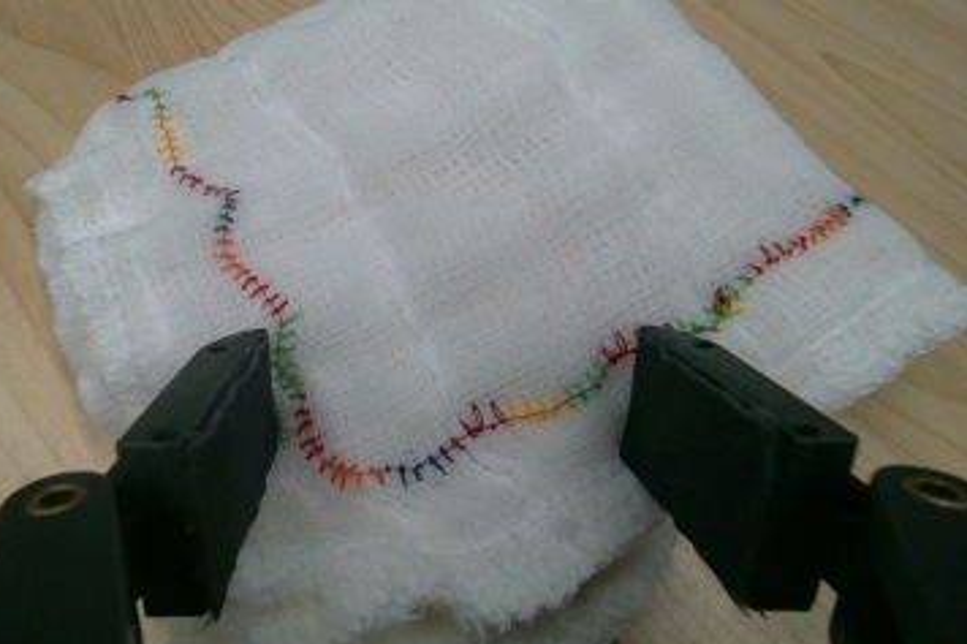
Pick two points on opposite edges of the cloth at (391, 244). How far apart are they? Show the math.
Actual size ≈ 13.7 cm
Endpoints: (221, 52), (662, 551)
Apparent size = √((662 − 221)² + (551 − 52)²) = 666 px
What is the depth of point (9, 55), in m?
0.163
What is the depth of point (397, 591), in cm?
7.8
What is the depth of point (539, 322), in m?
0.093
